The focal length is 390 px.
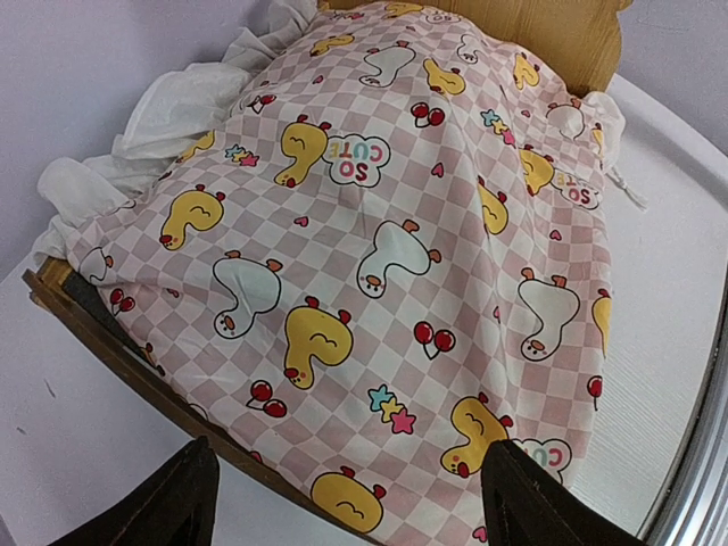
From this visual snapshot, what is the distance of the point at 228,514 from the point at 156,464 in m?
0.077

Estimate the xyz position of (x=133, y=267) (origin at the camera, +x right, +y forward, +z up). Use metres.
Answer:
(-0.141, 0.223, -0.001)

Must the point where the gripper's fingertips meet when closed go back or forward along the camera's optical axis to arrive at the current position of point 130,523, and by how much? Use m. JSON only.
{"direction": "back", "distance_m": 0.039}

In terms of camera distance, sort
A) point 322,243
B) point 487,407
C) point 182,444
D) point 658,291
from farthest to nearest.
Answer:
point 658,291 > point 182,444 > point 322,243 > point 487,407

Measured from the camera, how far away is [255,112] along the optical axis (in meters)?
0.262

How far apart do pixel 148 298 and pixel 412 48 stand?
26.2 cm

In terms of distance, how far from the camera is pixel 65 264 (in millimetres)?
253

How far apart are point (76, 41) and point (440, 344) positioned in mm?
465

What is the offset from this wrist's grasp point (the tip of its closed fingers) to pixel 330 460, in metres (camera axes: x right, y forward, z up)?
(-0.011, 0.086, -0.045)

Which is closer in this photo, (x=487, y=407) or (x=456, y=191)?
(x=487, y=407)

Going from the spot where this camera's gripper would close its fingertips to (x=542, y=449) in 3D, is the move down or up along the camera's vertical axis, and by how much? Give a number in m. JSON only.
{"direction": "down", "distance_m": 0.047}

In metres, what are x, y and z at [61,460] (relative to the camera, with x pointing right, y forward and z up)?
(-0.283, 0.270, -0.188)

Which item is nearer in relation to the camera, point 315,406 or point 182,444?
point 315,406

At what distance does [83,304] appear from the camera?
243mm

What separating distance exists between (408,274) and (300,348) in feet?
0.235

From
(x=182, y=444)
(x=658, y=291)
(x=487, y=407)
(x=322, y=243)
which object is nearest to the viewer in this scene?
(x=487, y=407)

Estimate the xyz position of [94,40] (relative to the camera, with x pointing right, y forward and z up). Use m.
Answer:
(-0.290, 0.316, 0.254)

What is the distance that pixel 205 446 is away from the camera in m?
0.094

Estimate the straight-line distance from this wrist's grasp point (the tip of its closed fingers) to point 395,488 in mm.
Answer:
96

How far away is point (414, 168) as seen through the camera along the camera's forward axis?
0.228m

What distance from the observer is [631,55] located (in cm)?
52.3

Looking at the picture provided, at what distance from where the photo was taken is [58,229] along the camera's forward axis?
0.244 m

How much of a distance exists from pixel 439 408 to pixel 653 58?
75.2 cm

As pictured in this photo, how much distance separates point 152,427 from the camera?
0.292 m

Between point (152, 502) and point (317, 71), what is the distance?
0.941 ft

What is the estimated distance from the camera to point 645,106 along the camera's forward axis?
0.506m

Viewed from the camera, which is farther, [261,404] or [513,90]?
[513,90]
